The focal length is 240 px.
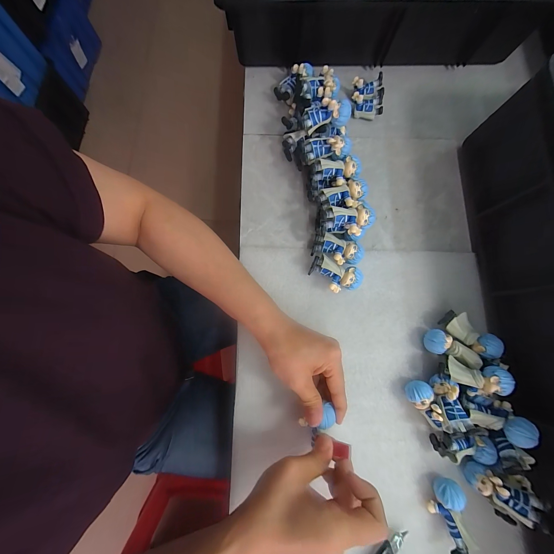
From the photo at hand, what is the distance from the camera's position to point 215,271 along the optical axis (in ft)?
0.817

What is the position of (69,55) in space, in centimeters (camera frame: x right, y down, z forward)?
(-99.3, -105.6, 115.8)

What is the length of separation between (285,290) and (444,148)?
12.50 inches

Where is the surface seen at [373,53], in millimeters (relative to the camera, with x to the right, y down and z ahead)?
(141, -326, 354)

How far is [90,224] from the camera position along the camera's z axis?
8.15 inches

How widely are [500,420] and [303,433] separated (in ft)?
0.667

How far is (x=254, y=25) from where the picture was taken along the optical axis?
30.7cm

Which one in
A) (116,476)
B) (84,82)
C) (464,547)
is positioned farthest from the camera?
(84,82)

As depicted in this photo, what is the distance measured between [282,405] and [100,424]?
0.173 m

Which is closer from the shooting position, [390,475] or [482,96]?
[390,475]

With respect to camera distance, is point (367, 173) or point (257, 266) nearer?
point (257, 266)

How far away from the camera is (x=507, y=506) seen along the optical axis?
0.238 m

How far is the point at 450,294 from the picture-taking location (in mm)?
308

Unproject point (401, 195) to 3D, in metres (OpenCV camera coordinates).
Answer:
(0.175, -0.115, 0.341)

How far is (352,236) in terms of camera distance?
30.2 cm

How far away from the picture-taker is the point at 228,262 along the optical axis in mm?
258

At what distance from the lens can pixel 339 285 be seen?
0.951 feet

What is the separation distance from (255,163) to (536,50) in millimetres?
459

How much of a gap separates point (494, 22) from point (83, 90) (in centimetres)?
174.0

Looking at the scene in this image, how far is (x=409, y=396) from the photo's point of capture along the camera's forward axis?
0.895ft

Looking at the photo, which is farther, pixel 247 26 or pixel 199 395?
pixel 199 395

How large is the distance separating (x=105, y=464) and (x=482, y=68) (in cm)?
69.7

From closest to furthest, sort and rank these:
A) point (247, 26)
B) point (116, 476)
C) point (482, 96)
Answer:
point (116, 476), point (247, 26), point (482, 96)
